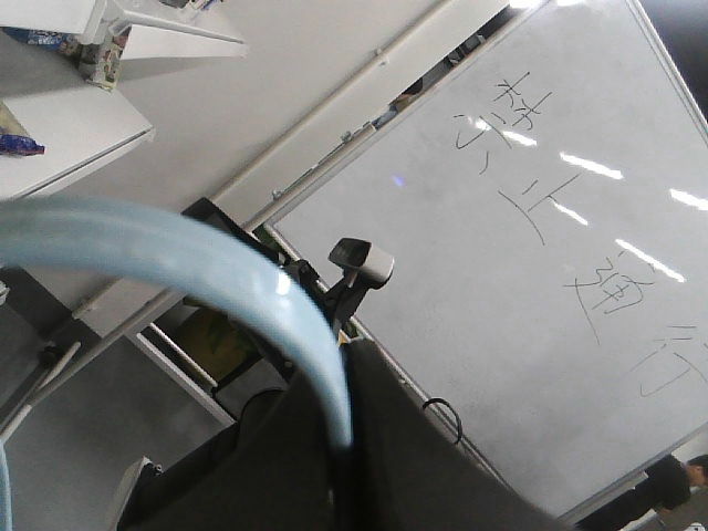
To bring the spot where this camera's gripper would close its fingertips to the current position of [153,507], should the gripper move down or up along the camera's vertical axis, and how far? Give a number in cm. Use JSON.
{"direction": "down", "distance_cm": 19.7}

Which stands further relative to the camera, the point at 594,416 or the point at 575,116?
the point at 594,416

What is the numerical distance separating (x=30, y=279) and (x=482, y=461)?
4.246 ft

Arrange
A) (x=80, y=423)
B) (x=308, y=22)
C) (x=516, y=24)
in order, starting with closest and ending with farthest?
(x=516, y=24)
(x=308, y=22)
(x=80, y=423)

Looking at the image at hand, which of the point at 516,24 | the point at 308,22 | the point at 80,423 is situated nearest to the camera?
the point at 516,24

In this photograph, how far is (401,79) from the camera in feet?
4.555

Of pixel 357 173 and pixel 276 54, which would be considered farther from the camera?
pixel 276 54

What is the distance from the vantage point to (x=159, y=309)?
4.081 feet

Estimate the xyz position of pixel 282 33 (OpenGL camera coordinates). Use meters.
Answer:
(-0.139, 0.499, -1.338)

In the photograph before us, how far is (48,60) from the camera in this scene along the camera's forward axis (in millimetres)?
1030

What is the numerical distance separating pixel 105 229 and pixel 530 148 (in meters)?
1.178

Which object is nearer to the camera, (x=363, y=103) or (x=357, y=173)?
(x=357, y=173)

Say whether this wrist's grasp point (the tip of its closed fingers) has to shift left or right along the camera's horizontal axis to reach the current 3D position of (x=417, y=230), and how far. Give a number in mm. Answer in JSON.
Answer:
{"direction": "right", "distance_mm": 171}

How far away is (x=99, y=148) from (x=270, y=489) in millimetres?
1000

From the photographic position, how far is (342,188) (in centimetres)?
118.1

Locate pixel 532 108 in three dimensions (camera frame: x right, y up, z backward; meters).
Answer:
(0.395, 0.267, -1.132)

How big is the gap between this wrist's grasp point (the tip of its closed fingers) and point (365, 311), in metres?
1.154

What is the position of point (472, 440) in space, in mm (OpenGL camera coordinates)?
(328, -499, -1361)

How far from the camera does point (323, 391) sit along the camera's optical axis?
0.280ft

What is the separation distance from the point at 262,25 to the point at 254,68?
0.325 ft

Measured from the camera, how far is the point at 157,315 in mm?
1248

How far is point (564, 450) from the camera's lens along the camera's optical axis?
136.7 cm

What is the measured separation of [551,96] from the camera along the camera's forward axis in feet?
3.690

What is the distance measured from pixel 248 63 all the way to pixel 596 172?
0.844 meters

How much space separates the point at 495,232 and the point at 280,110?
616mm

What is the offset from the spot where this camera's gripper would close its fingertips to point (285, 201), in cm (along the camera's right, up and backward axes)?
(-11.5, 11.0, -104.7)

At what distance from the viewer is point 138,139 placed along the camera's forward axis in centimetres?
115.1
